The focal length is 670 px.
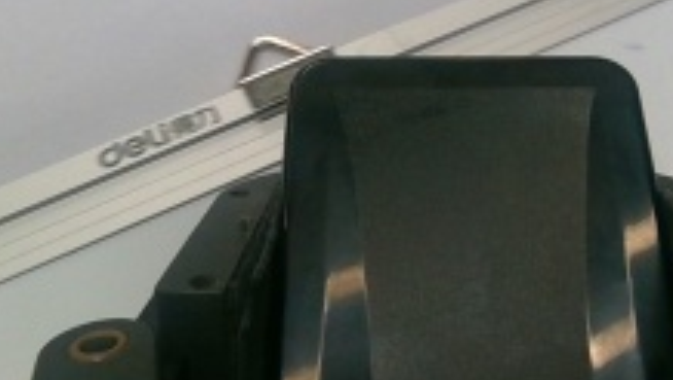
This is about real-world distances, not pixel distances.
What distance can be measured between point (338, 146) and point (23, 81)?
0.093m

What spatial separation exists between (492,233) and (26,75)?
114 mm

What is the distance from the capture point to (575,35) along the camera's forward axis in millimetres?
127

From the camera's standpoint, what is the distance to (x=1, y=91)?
148mm

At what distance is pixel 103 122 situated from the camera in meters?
0.142

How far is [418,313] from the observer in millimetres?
74

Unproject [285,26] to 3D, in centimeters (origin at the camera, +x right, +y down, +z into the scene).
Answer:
(-1.1, -3.6, 14.9)

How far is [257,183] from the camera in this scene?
0.097 metres

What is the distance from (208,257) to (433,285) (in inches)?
1.00

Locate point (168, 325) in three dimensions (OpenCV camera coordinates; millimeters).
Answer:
(-17, 14, 69)

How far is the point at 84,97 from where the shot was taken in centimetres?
14.5

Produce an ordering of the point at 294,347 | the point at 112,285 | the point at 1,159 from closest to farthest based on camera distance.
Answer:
the point at 294,347 < the point at 112,285 < the point at 1,159

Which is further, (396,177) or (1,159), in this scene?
(1,159)

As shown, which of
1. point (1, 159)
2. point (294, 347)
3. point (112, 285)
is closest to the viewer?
point (294, 347)

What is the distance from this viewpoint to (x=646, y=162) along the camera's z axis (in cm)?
8.4

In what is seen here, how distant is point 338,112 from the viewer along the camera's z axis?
88 mm

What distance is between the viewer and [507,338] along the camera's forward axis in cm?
7.2

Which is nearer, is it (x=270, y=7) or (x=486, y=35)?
(x=486, y=35)

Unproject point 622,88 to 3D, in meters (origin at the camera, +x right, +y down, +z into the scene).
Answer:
(0.039, -0.014, 0.088)

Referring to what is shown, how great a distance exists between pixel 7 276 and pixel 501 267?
0.083 metres

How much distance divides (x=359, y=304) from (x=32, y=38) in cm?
11.4

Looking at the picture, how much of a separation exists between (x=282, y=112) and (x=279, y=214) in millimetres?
37

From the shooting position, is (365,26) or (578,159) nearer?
(578,159)
